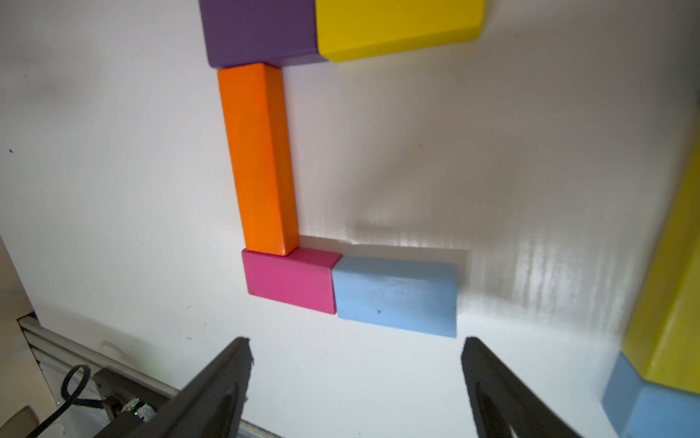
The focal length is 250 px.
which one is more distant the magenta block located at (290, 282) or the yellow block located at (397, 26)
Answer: The magenta block.
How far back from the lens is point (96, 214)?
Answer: 21.2 centimetres.
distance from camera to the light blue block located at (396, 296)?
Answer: 11.9 centimetres.
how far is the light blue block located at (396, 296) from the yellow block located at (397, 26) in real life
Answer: 10.5 centimetres.
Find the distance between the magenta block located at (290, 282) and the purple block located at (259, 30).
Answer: 11.6 centimetres.
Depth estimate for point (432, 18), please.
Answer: 8.7 centimetres.
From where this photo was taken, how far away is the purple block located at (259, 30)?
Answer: 10.9 centimetres.
